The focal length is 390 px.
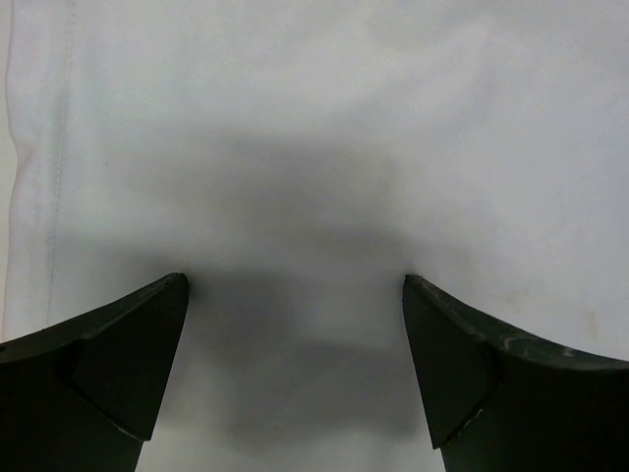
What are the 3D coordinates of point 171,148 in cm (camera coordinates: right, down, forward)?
(-5.1, -3.4, 14.4)

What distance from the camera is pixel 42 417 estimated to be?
0.07m

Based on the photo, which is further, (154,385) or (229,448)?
(229,448)

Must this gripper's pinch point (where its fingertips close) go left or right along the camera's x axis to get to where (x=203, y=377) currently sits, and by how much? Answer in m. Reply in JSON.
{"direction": "left", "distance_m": 0.037}

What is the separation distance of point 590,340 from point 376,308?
90 mm

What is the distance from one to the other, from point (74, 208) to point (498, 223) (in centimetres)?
16.5

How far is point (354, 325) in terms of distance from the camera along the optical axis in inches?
6.15

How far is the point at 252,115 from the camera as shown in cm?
14.3

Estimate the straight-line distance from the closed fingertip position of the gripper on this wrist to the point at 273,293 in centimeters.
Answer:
1.0

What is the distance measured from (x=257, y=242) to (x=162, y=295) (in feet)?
0.13

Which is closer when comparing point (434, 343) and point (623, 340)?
point (434, 343)

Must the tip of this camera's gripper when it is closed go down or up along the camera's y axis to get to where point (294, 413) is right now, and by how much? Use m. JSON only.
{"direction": "down", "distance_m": 0.057}

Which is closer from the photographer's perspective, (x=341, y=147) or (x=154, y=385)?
(x=154, y=385)

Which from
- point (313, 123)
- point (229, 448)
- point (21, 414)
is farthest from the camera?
point (229, 448)

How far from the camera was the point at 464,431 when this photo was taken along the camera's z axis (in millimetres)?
90

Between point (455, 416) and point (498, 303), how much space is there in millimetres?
74

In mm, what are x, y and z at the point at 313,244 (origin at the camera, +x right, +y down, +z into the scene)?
(2, 2, 151)

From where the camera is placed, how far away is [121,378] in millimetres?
99

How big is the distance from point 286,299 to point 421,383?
5.9 cm

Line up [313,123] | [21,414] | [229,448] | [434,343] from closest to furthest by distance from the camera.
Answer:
[21,414] → [434,343] → [313,123] → [229,448]

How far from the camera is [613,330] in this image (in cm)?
15.7

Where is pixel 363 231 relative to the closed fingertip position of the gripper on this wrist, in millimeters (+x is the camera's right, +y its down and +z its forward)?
(27, -20, 1)

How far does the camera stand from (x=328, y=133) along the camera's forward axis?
0.473ft

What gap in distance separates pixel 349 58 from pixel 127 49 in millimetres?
81

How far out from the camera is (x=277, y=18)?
0.451 feet

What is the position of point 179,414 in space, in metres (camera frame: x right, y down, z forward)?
(-0.054, 0.074, 0.162)

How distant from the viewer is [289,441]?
164 mm
